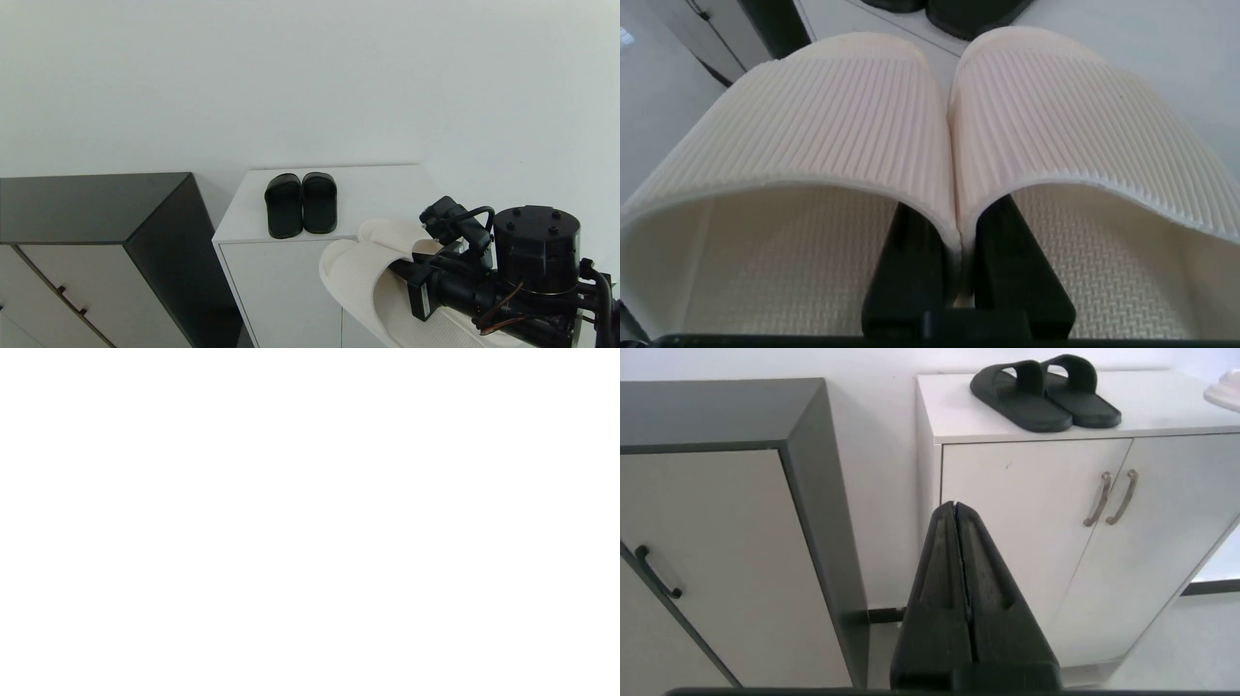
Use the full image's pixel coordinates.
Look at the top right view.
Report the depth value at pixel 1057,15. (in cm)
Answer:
Its depth is about 35.0 cm.
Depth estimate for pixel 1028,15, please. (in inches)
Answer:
14.3 in, roughly.
